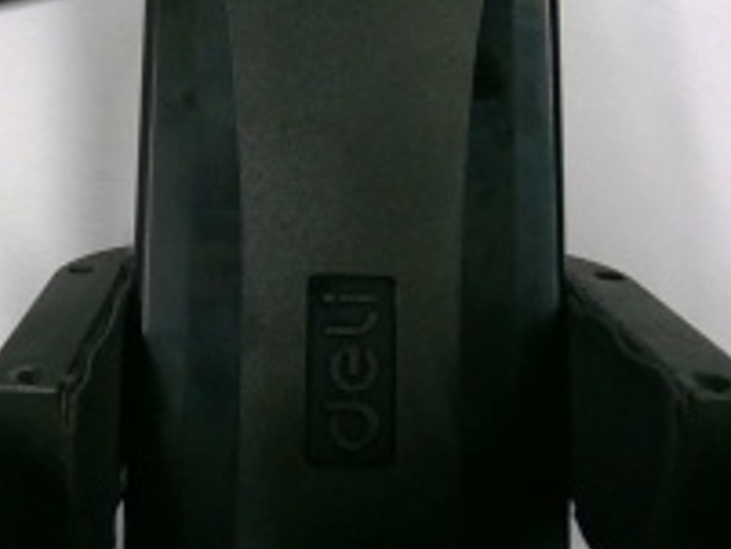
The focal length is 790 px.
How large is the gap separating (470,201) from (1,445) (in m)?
0.048

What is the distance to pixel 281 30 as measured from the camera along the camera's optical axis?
79 mm

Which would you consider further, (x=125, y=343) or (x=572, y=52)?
(x=572, y=52)

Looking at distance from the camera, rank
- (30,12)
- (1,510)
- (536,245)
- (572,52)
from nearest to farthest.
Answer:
(1,510)
(536,245)
(30,12)
(572,52)

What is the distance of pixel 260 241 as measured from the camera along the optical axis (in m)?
0.077

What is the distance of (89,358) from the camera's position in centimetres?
6.5

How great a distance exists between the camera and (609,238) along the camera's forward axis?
0.134m

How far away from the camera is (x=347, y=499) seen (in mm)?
75

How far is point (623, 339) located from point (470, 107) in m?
0.026

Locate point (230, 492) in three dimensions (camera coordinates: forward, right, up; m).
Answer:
(0.074, -0.013, -0.021)

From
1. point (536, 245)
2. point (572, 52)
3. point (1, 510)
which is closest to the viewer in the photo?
point (1, 510)

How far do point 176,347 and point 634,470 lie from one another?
4.2 cm

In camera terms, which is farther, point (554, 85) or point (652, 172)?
point (652, 172)

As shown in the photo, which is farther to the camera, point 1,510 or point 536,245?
point 536,245

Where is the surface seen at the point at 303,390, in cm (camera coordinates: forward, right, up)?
(7.6, -0.6, -1.1)

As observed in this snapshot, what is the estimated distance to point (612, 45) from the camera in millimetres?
137

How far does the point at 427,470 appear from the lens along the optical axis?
3.01 inches

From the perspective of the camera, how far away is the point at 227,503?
74 millimetres

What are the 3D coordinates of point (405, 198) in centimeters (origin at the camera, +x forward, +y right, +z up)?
(7.9, 0.4, 0.8)

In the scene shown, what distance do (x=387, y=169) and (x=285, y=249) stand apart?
0.013 metres

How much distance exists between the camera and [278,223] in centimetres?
7.7

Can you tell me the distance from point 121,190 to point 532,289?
6.3cm

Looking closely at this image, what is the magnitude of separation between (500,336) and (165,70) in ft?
0.139
